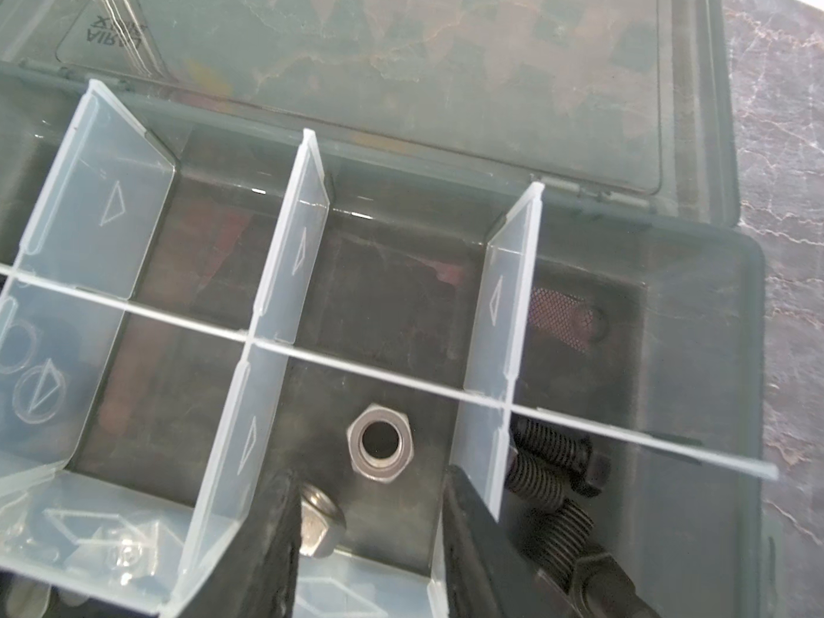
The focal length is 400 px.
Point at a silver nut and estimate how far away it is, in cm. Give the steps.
Position in the image: (378, 435)
Edges: (349, 446), (411, 440)
Span in the image = sqrt((411 - 349)**2 + (446 - 440)**2) = 62 px
True span ~ 2.3 cm
Distance from the camera = focal length * true span / span in the image = 400 * 2.3 / 62 = 14.8 cm
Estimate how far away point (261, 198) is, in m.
0.178
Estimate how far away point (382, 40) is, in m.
0.200
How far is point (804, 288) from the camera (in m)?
0.173
